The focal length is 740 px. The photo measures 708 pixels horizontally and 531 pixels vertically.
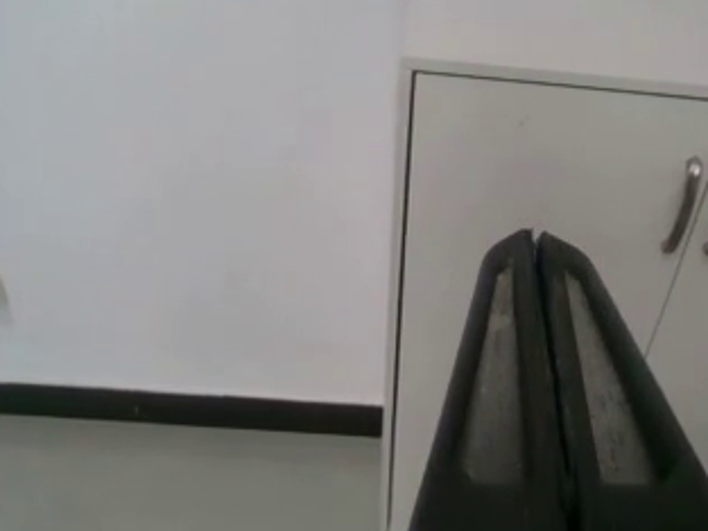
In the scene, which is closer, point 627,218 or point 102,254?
point 627,218

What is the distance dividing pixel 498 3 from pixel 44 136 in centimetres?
52.9

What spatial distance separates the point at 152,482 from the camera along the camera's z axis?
1057 mm

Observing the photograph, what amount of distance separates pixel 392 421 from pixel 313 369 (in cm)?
36.4

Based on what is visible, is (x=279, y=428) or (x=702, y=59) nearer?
(x=702, y=59)

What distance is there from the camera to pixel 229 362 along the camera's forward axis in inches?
41.30

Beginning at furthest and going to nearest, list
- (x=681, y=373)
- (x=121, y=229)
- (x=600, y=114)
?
(x=121, y=229)
(x=681, y=373)
(x=600, y=114)

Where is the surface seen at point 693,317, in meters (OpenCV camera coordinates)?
(0.288, 0.044, 0.595)

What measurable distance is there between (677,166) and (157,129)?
21.86 inches

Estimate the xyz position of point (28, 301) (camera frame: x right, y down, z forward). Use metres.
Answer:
(-0.406, 0.047, 1.014)

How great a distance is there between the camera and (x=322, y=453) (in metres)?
1.085

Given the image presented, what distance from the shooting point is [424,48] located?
0.477m

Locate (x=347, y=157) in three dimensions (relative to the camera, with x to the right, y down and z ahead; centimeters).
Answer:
(-0.5, -11.9, 83.1)

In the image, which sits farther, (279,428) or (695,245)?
(279,428)

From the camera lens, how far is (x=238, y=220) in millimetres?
899

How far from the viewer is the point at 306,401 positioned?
42.46 inches

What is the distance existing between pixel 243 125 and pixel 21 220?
30.4 centimetres

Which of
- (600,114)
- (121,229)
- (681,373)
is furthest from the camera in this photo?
(121,229)

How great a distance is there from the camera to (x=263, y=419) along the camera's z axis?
1100 mm

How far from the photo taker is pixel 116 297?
0.995 meters

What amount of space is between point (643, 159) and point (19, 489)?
929mm

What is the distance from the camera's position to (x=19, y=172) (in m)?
0.895

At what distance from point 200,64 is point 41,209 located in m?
0.279
